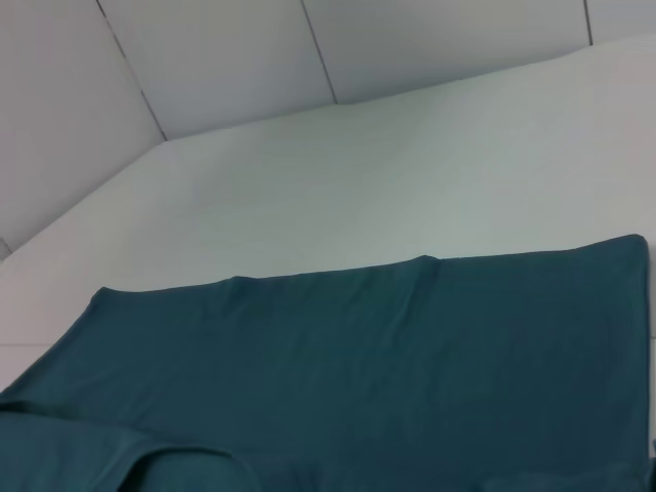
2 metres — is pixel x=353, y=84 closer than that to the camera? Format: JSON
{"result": true}
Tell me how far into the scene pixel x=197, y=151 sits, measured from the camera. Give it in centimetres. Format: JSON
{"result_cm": 104.9}
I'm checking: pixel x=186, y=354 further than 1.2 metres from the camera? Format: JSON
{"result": false}
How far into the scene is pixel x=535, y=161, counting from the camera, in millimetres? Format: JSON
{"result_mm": 596}
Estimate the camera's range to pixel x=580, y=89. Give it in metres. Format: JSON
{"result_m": 0.711}
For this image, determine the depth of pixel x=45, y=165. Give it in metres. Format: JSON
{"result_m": 0.975}
